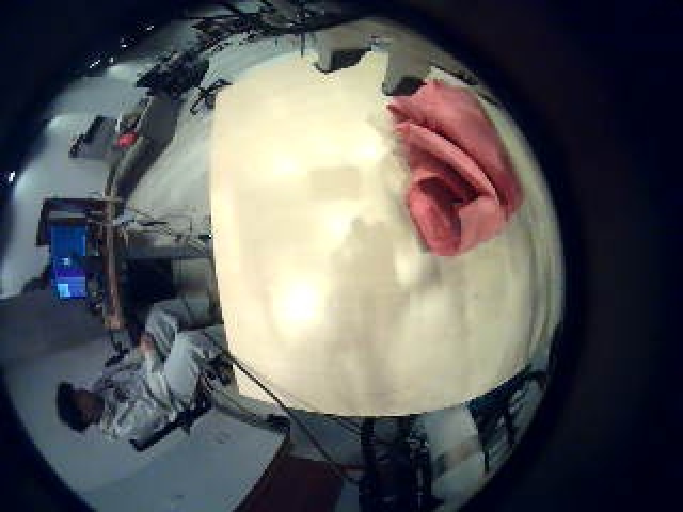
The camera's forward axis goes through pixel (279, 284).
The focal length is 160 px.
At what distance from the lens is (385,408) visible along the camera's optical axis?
0.175 metres

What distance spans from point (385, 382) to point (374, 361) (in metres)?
0.042

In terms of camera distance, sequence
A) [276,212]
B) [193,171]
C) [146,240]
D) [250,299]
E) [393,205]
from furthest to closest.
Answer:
[146,240] > [193,171] > [250,299] > [276,212] > [393,205]

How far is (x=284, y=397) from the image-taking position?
246 mm

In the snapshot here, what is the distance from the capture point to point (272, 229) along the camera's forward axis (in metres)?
0.219

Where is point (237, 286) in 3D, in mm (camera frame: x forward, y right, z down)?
(256, -68, 5)

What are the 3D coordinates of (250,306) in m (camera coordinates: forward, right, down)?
(0.250, -0.045, 0.035)

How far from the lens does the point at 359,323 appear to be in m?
0.185

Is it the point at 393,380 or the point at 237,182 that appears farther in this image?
the point at 237,182

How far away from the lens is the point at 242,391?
0.290 meters

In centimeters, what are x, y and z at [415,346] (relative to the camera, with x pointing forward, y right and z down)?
(15.6, 17.3, 8.0)

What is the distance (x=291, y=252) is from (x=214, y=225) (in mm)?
157

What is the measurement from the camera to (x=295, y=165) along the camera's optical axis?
7.60 inches

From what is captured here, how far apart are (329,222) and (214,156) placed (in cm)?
27.3

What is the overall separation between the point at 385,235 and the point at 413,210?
0.150ft

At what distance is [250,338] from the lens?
258 millimetres

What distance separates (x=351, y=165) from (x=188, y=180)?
1.784 meters

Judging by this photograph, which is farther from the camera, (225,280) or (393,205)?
(225,280)

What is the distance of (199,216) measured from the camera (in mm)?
1272

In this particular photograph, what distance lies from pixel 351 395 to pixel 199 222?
1530 mm

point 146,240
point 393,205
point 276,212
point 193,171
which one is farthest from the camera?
point 146,240

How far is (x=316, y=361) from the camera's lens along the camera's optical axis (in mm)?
214

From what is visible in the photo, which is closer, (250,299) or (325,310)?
(325,310)
